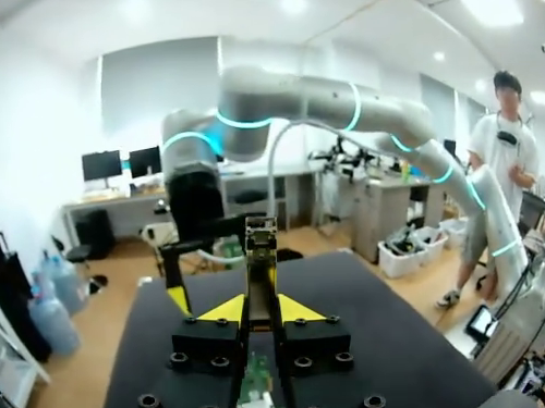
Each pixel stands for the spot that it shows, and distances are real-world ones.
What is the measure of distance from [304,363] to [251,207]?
2.571 m

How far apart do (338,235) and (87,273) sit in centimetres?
271.1

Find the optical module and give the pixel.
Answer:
[261, 254]

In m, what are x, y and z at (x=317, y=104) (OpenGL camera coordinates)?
(0.076, 0.164, -0.351)

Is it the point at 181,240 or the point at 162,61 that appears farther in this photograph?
the point at 162,61

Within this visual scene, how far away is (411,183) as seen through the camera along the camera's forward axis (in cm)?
183.4

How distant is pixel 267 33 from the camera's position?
7.742 feet

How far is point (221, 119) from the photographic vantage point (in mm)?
357

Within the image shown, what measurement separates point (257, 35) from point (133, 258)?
309.6cm

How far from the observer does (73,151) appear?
6.639 ft

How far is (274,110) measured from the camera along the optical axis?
0.343 metres

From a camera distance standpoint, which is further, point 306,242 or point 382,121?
point 306,242

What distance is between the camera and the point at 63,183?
1.812 metres

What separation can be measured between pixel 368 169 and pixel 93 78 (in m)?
3.543

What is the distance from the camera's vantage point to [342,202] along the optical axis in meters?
2.647

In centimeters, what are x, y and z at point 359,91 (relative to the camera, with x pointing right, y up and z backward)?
(16.1, 20.6, -36.7)

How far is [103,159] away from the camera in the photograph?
2223mm

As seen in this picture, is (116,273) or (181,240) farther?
(116,273)
